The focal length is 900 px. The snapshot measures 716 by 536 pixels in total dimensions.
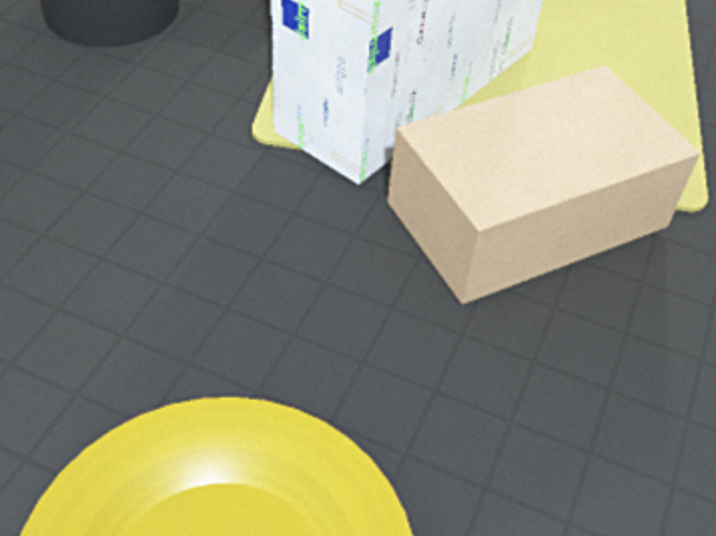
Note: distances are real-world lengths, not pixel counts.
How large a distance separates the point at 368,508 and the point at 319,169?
0.683 ft

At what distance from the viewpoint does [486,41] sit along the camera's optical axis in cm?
51.5

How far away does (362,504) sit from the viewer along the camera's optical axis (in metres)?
0.353

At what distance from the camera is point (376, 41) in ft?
1.377

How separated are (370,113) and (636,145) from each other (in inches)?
5.16

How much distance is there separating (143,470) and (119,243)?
13.6 centimetres

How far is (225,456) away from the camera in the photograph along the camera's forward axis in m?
0.367

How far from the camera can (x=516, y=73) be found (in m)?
0.558

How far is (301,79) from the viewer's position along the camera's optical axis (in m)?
0.465

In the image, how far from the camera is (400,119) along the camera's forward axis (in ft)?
1.582

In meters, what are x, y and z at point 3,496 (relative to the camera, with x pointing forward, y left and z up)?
(0.359, 0.143, -0.092)

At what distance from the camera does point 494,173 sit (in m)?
0.418

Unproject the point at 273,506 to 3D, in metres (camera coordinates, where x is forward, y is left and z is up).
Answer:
(0.359, 0.034, -0.095)
